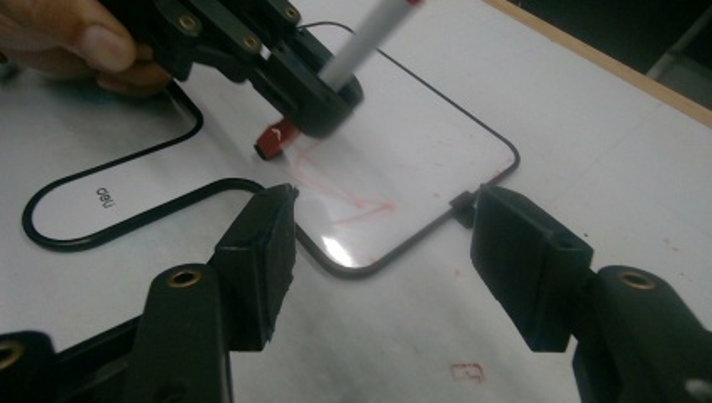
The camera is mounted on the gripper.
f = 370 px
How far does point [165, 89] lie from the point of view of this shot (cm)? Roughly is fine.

Approx. 23 cm

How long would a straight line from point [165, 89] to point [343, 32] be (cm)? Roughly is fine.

Approx. 16 cm

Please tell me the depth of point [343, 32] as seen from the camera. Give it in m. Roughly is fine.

Approx. 0.31 m

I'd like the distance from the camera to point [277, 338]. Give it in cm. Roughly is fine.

Approx. 14 cm

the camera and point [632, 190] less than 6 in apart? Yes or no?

No

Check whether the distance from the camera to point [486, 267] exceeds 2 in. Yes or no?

Yes

